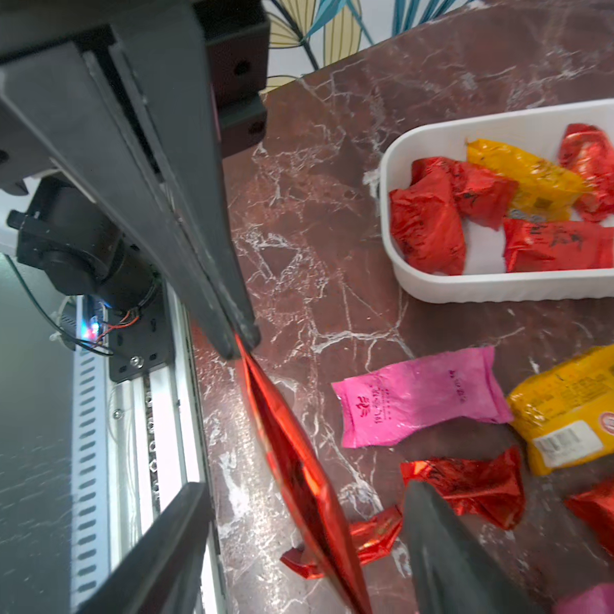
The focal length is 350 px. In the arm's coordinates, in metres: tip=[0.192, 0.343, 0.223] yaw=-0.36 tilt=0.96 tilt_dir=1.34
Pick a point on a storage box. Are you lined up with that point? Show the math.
Storage box: pixel (539, 287)
Spot straight below the gripper: (305, 499)
Offset right in the image ~ 0.158 m
Offset up in the image ~ 0.139 m
Image right, in the arm's axes = (cos(yaw), sin(yaw)) = (cos(-0.36), sin(-0.36)) = (0.936, -0.352)
Image up, in the arm's axes = (-sin(yaw), cos(yaw)) = (0.352, 0.936)
Move = offset right * image right + offset up * image up = 0.158 * (0.936, -0.352) + 0.139 * (0.352, 0.936) = (0.197, 0.074) m
Target = tip + move = (0.192, 0.343) + (0.197, 0.074) = (0.389, 0.417) m
Length of the move = sqrt(0.197**2 + 0.074**2) = 0.210 m
Lined up (within 0.02 m)? 0.210 >= 0.02, so no
